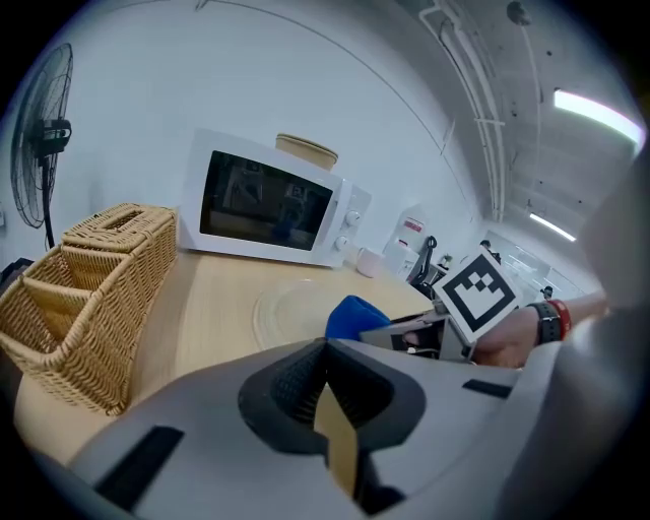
Input: Which one's further back, point (210, 212) or the cloth at (353, 316)?
A) the cloth at (353, 316) B) point (210, 212)
Output: B
Input: Point (404, 242) is how far from the camera?
A) 83 cm B) 157 cm C) 43 cm
Output: B
Input: Work out which of point (460, 212) and point (393, 217) is closer to the camera.
A) point (460, 212) B) point (393, 217)
Output: B
Input: Point (410, 266) vs point (301, 127), which is nearer the lens?
A) point (301, 127) B) point (410, 266)
Output: A
Input: How far is the cloth at (353, 316) from point (442, 165)?
A) 237 cm B) 494 cm
Output: A
Input: what's the real distance point (404, 242) to point (460, 212)
A) 192 cm B) 409 cm
Output: A
Input: Find the depth of point (442, 165).
A) 150 cm B) 230 cm
Output: A
